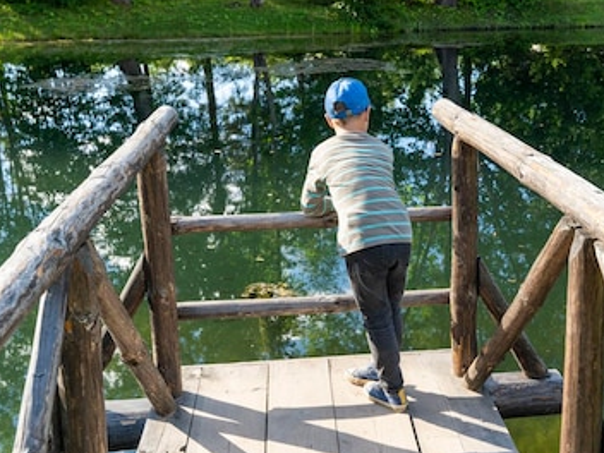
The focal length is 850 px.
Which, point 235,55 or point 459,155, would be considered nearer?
point 459,155

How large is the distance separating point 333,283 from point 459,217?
3.43m

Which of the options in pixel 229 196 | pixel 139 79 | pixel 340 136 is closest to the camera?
pixel 340 136

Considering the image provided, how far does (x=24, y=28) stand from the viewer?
89.1 feet

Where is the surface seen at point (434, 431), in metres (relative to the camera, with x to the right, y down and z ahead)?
(0.59, 0.91, 3.78)

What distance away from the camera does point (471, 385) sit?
4.13m

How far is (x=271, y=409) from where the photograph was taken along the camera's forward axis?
4.07m

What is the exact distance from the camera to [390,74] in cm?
1869

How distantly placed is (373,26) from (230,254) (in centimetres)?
2027

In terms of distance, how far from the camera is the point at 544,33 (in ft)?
88.2

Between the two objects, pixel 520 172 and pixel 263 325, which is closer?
pixel 520 172

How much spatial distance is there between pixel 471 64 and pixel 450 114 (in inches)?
654

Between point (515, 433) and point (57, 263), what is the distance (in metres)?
3.35

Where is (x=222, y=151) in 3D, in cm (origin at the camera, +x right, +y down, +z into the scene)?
(-115, -108, 1241)

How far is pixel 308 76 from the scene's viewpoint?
738 inches

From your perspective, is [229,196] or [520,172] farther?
[229,196]

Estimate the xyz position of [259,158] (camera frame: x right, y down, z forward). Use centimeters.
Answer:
(-58, -95, 1190)

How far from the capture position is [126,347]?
351 cm

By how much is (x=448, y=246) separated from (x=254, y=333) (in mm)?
2686

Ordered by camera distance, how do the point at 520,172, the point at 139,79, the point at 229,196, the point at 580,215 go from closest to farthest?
the point at 580,215 < the point at 520,172 < the point at 229,196 < the point at 139,79

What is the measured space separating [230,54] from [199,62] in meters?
1.89

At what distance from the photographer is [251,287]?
734 cm

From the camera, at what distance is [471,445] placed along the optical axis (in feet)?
12.0
